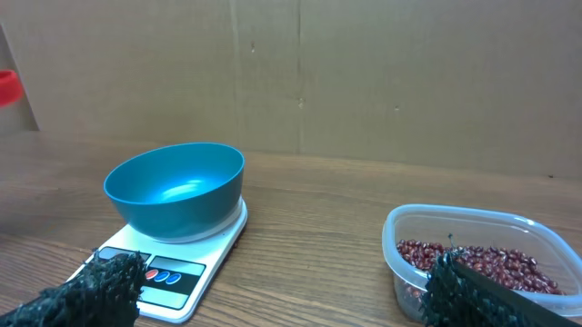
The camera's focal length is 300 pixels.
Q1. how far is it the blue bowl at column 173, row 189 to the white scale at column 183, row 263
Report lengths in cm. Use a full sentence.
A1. The white scale at column 183, row 263 lies at a distance from the blue bowl at column 173, row 189 of about 13.7 cm.

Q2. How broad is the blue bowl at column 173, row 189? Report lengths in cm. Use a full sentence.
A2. Edge to edge, the blue bowl at column 173, row 189 spans 13.4 cm.

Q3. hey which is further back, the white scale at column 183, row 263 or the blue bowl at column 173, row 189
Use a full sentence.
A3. Between the white scale at column 183, row 263 and the blue bowl at column 173, row 189, the one lying at greater depth is the blue bowl.

